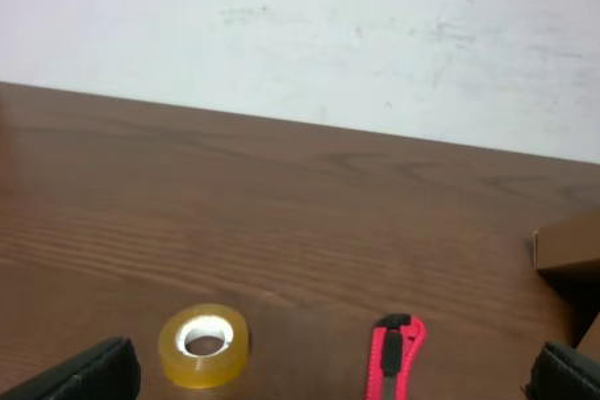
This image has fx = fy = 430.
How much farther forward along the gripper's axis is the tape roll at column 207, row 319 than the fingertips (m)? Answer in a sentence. Only counting the approach direction, the tape roll at column 207, row 319 is forward of the fingertip plane by 0.157m.
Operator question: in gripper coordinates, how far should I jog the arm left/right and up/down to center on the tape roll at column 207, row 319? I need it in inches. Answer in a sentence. To center the tape roll at column 207, row 319 on the tool axis, the gripper moves 3.3in to the left and 4.7in down.
